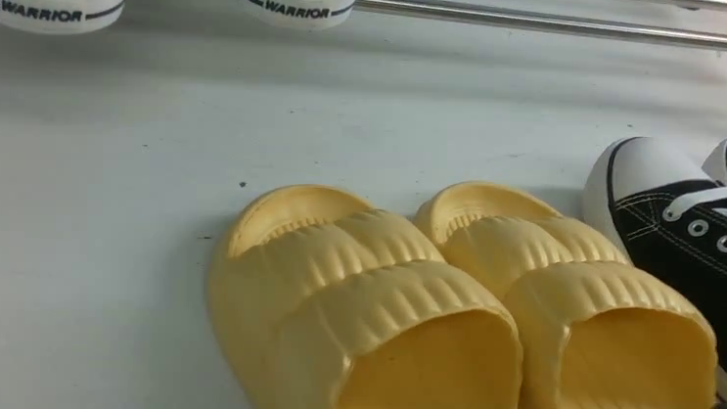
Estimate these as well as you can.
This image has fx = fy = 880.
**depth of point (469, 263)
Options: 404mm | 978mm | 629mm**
404mm

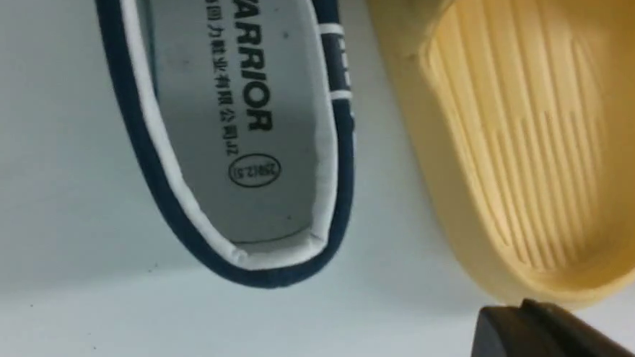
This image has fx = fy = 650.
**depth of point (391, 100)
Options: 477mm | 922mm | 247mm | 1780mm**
247mm

